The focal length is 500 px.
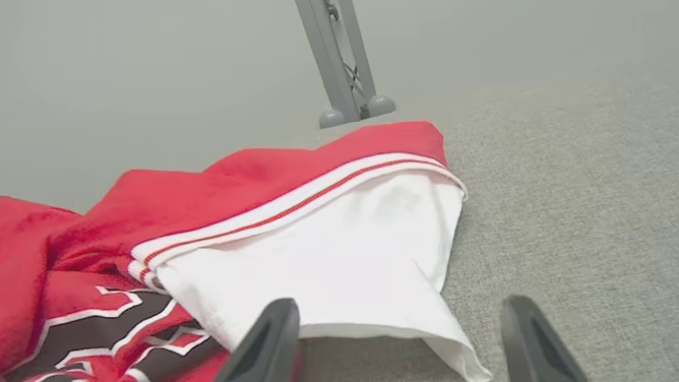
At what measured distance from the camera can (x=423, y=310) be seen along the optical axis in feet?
0.529

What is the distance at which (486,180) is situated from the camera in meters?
0.267

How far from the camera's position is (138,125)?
29.79 inches

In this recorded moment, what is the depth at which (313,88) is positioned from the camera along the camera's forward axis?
733 millimetres

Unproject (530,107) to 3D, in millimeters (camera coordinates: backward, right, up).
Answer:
(-337, 128, 57)

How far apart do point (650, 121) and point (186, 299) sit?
264 mm

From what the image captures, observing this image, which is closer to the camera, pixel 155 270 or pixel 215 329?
pixel 215 329

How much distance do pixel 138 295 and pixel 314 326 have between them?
0.079 meters

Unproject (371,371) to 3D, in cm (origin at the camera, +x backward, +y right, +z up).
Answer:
(-18.0, 1.2, -6.8)

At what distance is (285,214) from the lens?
220mm

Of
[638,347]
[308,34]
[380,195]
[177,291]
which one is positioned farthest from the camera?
[308,34]

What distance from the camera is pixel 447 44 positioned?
70.2 centimetres

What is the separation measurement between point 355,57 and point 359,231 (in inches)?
21.12

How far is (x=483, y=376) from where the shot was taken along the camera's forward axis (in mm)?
157

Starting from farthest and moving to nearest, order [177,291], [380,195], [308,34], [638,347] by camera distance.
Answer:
[308,34] > [380,195] > [177,291] > [638,347]

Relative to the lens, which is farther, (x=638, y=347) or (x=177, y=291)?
(x=177, y=291)

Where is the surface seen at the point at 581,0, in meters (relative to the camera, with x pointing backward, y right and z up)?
(-0.666, 0.319, 0.251)

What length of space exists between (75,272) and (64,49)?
1.911ft

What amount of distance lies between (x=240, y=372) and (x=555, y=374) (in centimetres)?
5.4

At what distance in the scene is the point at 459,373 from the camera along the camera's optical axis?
0.524ft

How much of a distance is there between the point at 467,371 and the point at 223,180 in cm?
15.2

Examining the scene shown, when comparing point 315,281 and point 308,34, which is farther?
point 308,34

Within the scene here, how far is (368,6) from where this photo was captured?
0.684 meters
